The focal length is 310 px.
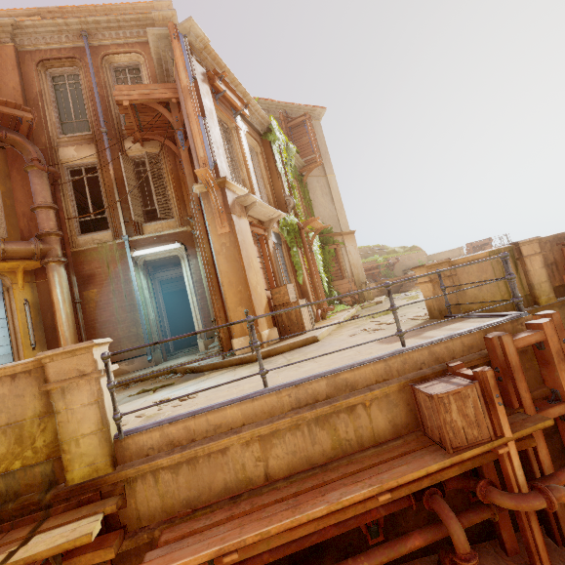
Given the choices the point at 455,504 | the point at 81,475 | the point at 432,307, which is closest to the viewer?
the point at 81,475

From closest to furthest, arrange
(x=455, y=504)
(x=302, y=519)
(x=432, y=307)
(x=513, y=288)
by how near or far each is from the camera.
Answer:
(x=302, y=519)
(x=455, y=504)
(x=513, y=288)
(x=432, y=307)

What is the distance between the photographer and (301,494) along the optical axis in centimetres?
352

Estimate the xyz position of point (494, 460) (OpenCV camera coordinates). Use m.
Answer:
(2.65, 2.21, 3.92)

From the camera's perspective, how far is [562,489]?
3399mm

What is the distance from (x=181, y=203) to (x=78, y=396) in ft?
29.9

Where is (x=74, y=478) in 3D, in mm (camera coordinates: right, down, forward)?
(-2292, 2161, 3503)

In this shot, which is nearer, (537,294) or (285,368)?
(285,368)

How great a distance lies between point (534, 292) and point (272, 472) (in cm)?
681

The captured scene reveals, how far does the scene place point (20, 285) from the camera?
9.96 meters

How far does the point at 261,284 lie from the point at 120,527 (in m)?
6.06

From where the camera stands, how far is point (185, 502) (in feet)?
11.9

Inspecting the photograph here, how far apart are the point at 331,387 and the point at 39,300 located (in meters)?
10.6

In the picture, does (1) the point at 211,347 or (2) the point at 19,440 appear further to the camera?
(1) the point at 211,347

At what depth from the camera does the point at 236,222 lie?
8389mm

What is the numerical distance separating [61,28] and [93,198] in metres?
6.74

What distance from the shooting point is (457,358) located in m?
4.47

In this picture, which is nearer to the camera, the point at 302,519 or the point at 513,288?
the point at 302,519

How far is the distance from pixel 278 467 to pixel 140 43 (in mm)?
15225

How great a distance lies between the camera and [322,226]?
15795 mm

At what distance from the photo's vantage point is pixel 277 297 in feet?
30.6

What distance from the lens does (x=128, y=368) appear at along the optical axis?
10.6 meters

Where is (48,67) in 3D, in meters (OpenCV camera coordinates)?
(-8.76, -8.04, 11.62)
